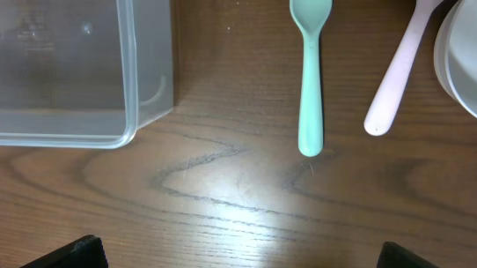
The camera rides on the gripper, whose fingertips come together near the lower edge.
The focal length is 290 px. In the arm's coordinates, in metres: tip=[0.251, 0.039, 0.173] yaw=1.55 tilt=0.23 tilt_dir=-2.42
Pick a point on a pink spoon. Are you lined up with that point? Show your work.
Pink spoon: at (385, 106)
Going straight down, the gripper lands at: (268, 144)
Error right in the image ≈ 0.096 m
Error up in the image ≈ 0.039 m
Image right, in the arm's axes = (cos(yaw), sin(yaw)) = (cos(1.55), sin(1.55)) = (0.021, 1.000)
Image up, in the arm's axes = (-sin(yaw), cos(yaw)) = (-1.000, 0.021)
Move = error right × image right + error up × image up = 0.096 × (0.021, 1.000) + 0.039 × (-1.000, 0.021) = (-0.037, 0.097) m
New position = tip + move = (0.251, 0.039) + (-0.037, 0.097) = (0.214, 0.136) m
Distance to move = √((-0.037)² + 0.097²) = 0.104 m
Lined up (within 0.02 m)? 0.104 ≥ 0.02, so no
